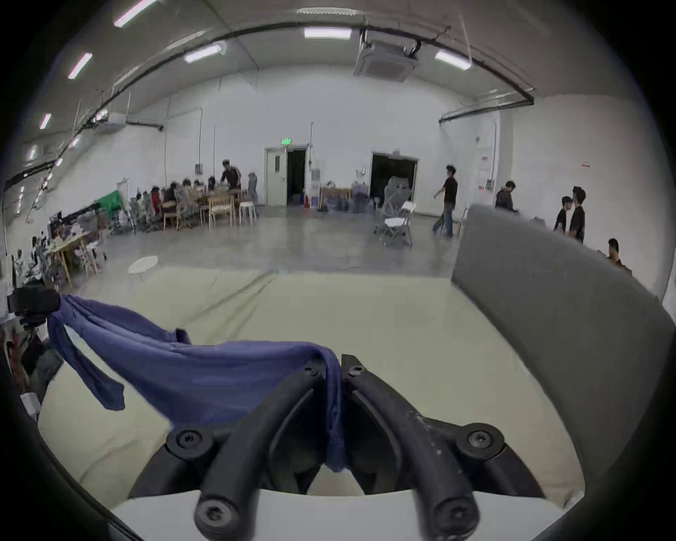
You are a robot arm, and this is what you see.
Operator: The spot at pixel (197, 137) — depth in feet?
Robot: 18.0
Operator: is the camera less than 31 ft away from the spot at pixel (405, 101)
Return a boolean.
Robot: True
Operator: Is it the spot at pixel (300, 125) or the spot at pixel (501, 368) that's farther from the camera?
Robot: spot at pixel (300, 125)
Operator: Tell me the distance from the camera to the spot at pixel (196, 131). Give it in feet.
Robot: 17.5
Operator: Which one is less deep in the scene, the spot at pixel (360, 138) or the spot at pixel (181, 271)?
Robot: spot at pixel (181, 271)
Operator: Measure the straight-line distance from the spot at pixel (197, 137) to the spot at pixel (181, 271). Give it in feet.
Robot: 27.3
